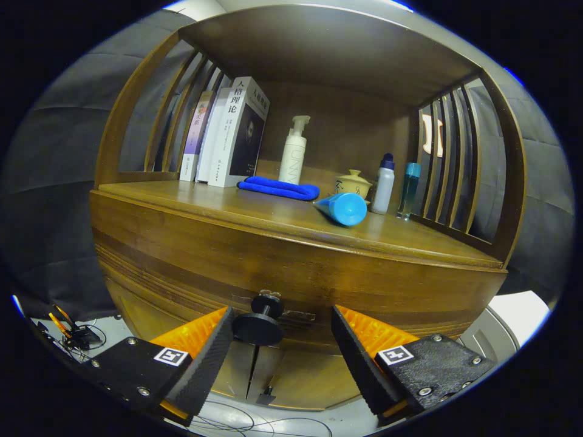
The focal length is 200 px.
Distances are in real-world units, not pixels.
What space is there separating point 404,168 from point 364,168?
0.115m

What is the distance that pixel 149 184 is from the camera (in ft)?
0.787

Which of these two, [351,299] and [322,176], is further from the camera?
[322,176]

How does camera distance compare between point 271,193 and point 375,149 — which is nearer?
point 271,193

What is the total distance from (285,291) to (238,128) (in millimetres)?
327

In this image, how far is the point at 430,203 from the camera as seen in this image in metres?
0.347

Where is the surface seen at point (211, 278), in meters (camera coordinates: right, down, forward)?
(-0.066, 0.057, 0.148)

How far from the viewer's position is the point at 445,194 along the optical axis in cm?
29.4

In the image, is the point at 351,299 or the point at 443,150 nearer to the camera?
the point at 351,299

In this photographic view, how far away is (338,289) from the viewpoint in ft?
0.460

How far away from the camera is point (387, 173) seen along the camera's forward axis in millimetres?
356

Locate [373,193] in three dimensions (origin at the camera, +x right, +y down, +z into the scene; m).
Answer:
(0.169, -0.059, 0.386)

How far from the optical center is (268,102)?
432 millimetres

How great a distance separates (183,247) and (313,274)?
10.9 cm

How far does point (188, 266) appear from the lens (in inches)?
5.88

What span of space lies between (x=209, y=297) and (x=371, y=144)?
515mm

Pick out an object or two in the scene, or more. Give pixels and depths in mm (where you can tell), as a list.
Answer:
- drawer [277, 273]: 142 mm
- worktop [252, 209]

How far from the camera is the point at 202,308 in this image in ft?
0.502
